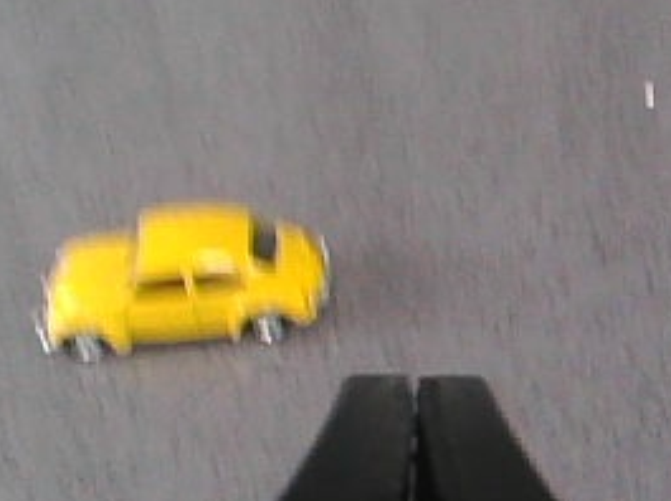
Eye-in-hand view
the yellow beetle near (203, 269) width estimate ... 2.0 in.
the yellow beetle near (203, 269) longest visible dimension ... 4.2 in.
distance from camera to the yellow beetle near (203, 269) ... 18.2 in.
